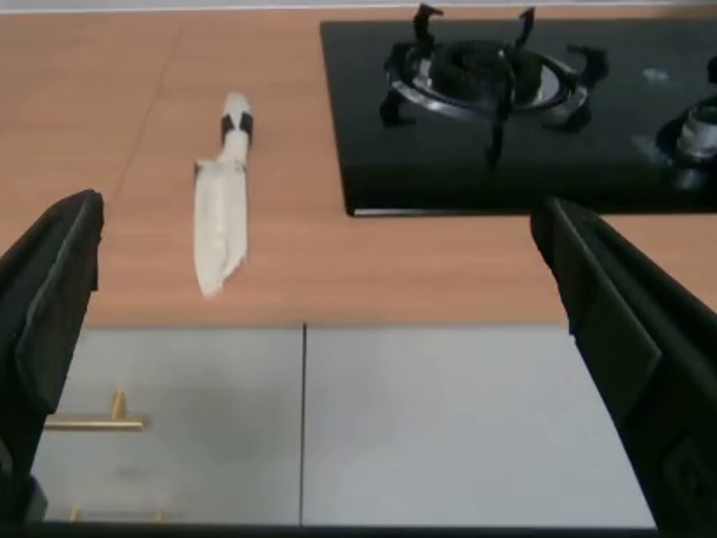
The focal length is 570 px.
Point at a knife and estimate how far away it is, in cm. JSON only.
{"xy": [221, 173], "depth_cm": 47.8}
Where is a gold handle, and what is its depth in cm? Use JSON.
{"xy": [117, 422], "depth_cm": 51.0}
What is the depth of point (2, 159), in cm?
51.6
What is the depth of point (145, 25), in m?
0.75
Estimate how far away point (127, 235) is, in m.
0.44
